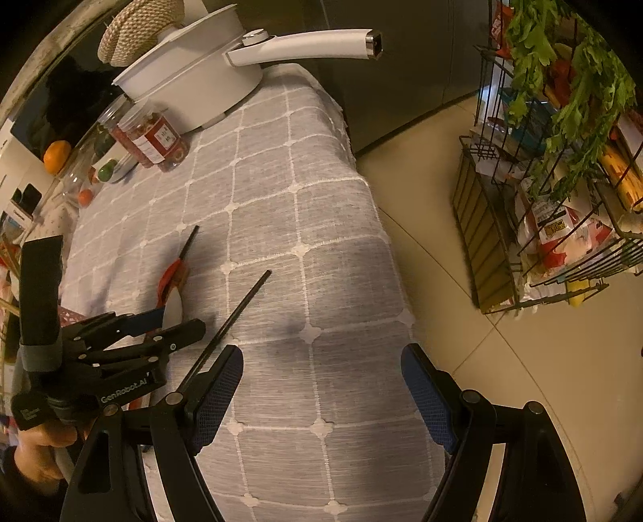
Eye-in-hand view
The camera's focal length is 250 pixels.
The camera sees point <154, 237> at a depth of 10.1 in.
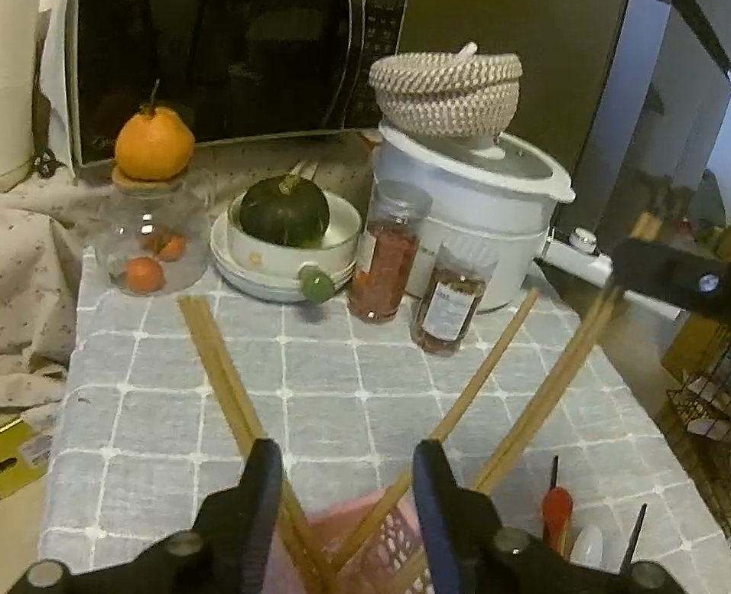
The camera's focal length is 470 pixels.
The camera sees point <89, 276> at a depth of 18.8 in.
